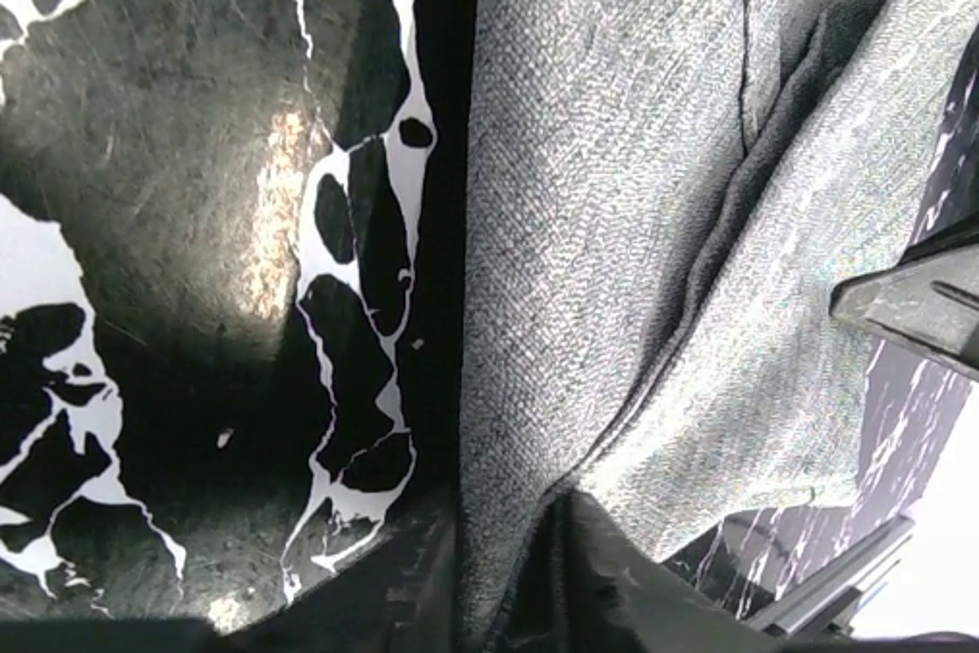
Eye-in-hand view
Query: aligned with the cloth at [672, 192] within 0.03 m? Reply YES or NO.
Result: NO.
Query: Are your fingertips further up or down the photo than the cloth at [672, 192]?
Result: Down.
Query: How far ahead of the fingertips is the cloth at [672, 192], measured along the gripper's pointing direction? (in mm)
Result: 56 mm.
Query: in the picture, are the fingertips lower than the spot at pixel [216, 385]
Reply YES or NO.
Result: YES.
